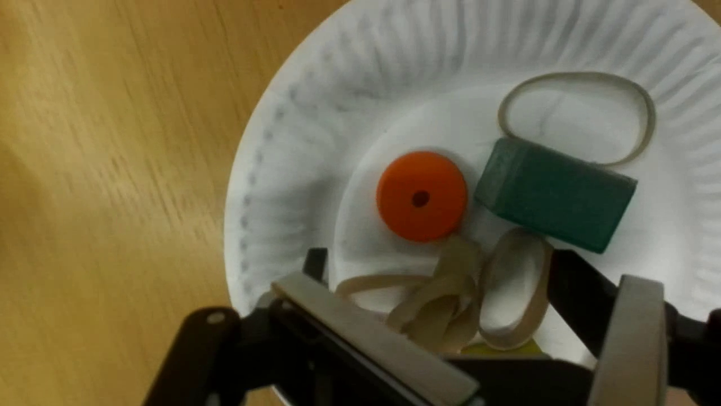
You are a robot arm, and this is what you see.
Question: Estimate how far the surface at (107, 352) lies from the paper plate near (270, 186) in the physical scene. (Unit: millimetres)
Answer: 130 mm

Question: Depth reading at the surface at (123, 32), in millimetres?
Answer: 177 mm

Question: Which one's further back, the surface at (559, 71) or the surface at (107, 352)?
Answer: The surface at (107, 352)

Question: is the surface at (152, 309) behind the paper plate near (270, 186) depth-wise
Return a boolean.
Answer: True

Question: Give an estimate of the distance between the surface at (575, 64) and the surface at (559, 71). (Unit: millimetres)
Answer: 6 mm

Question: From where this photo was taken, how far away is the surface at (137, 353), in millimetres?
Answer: 212 mm

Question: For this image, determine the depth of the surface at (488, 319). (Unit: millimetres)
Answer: 192 mm

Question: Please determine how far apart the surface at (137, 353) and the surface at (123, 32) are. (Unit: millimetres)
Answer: 155 mm

